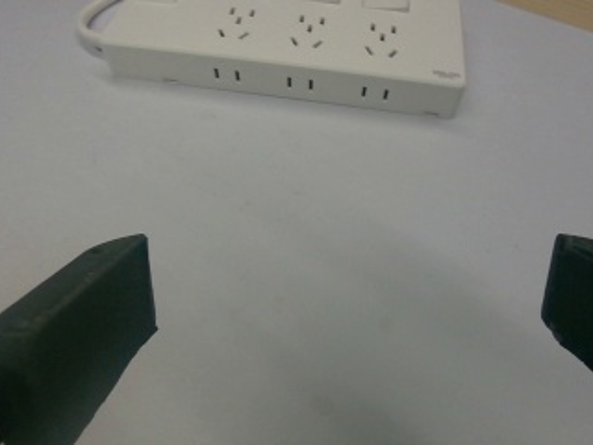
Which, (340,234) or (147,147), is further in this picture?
(147,147)

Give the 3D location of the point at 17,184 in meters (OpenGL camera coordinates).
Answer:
(-0.146, 0.020, -0.215)

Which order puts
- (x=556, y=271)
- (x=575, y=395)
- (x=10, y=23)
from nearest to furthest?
(x=556, y=271) < (x=575, y=395) < (x=10, y=23)

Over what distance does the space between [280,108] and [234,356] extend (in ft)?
0.48

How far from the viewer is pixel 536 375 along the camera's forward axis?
0.528 ft

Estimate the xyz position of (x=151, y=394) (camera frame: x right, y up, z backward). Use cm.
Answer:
(-5.7, -6.7, -15.8)

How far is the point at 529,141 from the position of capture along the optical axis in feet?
0.75

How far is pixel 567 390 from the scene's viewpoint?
0.16 m

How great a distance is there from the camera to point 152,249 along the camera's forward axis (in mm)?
192

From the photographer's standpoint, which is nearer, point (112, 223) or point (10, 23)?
point (112, 223)

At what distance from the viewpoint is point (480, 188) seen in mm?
210

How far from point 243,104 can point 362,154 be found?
7.9 centimetres

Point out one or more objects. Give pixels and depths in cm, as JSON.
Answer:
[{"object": "power strip", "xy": [288, 47], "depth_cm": 23.4}]

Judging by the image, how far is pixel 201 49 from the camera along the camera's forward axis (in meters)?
0.23

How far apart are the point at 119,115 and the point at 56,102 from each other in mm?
42

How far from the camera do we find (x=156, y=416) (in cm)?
15.4

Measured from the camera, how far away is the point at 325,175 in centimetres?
21.5

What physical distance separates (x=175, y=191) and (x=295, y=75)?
0.10 meters
